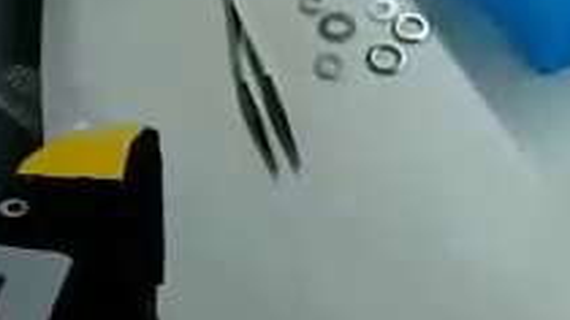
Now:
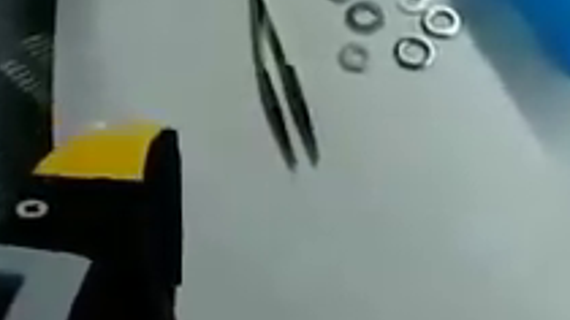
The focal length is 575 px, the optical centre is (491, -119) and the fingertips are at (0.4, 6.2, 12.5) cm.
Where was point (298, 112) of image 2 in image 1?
[278, 120]
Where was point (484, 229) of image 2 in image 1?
[461, 227]
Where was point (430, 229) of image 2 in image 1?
[409, 226]
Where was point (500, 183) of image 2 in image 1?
[475, 179]
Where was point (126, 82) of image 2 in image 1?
[108, 95]
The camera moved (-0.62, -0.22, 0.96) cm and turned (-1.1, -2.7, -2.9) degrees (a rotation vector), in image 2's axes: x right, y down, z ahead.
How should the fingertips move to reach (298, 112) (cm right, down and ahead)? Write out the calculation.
In image 1: (278, 120)
Lens distortion: too large to triangulate
Estimated depth ≈ 22.1 cm
Right of the camera ≈ -8.2 cm
Down from the camera ≈ 9.8 cm
Offset = (right, down, depth) − fingertips = (-8.2, 9.8, 22.1) − (0.4, 6.2, 12.5) = (-8.6, 3.6, 9.6) cm
Between the fingers? no
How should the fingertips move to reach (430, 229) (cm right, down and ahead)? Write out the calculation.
In image 1: (409, 226)
Lens distortion: large, but it has little effect on this depth
Corrected for the turn = (409, 226) rotated by (1.1, 2.7, 2.9) degrees = (420, 205)
Parallax in y = 205 − 229 = -24 px
Pixels from centre = 205 − (-119) = 324 px
Depth = (focal length × move down − pixels from centre × move ahead) ÷ parallax = (575 × (-0.22) − 324 × 0.96) ÷ (-24) = (-126.5 − 311.04) ÷ (-24) = -437.54 ÷ (-24) = 18.2 cm
Right of the camera ≈ -2.3 cm
Down from the camera ≈ 12.7 cm
Offset = (right, down, depth) − fingertips = (-2.3, 12.7, 18.2) − (0.4, 6.2, 12.5) = (-2.7, 6.5, 5.7) cm
Between the fingers? no
